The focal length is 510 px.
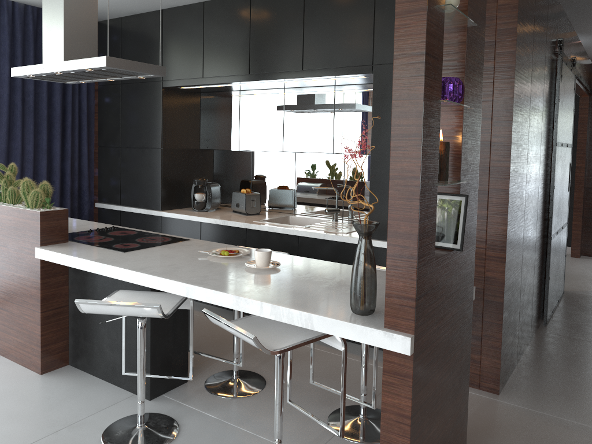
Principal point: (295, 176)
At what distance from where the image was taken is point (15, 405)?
2.64m

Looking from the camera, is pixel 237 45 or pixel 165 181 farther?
pixel 165 181

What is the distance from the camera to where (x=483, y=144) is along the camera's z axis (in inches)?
113

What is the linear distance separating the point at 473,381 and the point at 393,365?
4.95 ft

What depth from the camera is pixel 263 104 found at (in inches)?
178

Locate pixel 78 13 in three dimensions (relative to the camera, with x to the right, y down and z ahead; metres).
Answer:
(-1.44, -1.07, 3.37)

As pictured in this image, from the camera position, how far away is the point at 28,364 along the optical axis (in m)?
3.06

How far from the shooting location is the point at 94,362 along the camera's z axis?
298 centimetres

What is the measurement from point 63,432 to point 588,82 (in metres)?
6.66

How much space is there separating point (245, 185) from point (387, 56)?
210cm

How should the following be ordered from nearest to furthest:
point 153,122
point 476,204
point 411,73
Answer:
1. point 411,73
2. point 476,204
3. point 153,122

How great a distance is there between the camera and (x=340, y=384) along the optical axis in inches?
117

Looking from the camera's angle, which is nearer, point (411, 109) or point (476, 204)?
point (411, 109)

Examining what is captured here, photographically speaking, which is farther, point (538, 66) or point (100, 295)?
point (538, 66)

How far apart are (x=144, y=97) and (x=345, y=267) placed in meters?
2.90

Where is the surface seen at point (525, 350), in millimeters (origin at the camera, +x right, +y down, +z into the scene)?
(1591, 1206, 3534)

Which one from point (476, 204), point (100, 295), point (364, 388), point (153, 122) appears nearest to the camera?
point (476, 204)

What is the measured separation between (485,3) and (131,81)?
3481mm

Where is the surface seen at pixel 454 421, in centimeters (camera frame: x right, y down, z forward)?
(66, 103, 214)

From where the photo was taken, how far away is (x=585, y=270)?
6.00 metres

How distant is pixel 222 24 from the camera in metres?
4.11

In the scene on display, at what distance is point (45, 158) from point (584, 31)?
525 cm

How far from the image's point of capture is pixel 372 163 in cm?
342
